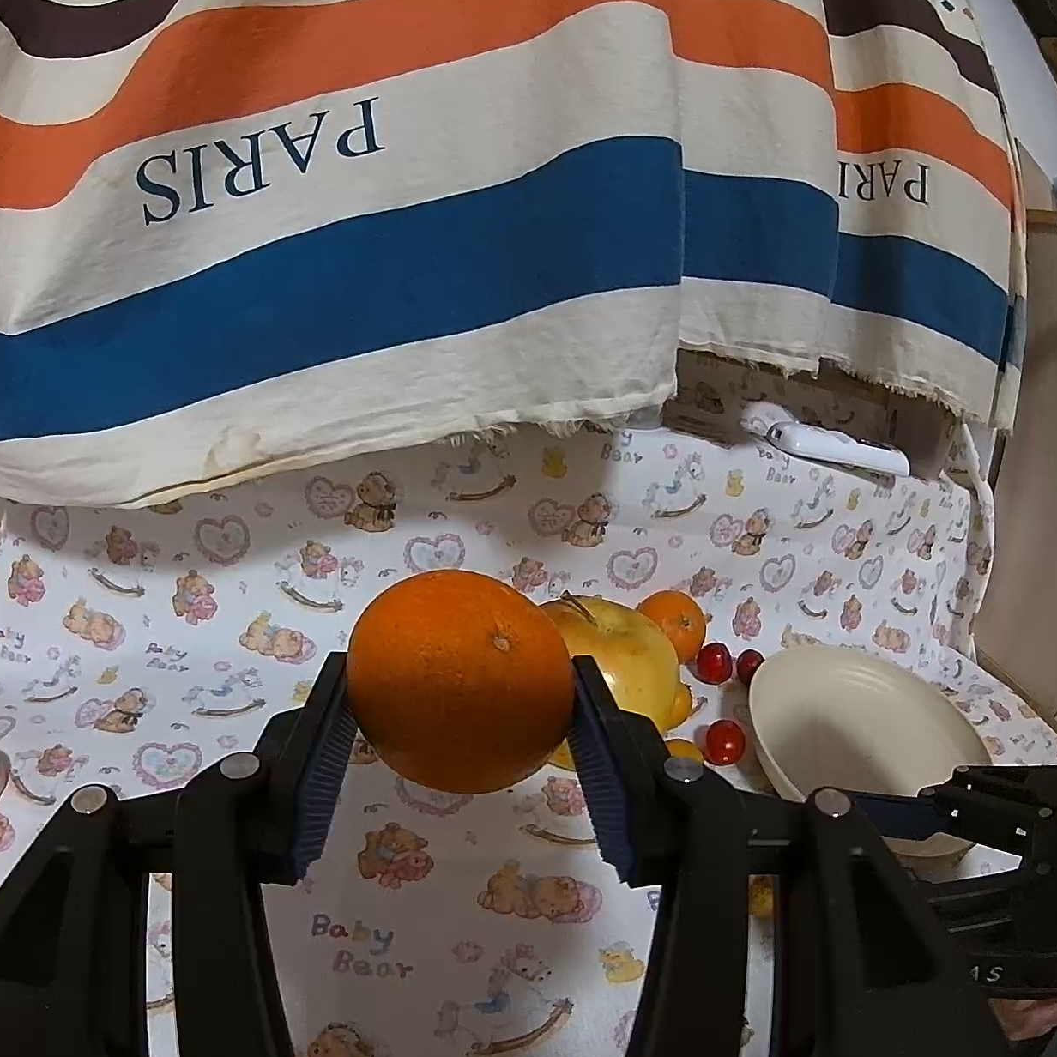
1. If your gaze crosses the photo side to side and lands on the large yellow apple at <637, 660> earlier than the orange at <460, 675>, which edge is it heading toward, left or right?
left
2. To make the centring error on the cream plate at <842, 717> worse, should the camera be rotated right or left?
left
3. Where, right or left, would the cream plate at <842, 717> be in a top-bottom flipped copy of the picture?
right
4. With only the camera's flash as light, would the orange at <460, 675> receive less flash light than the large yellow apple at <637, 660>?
no
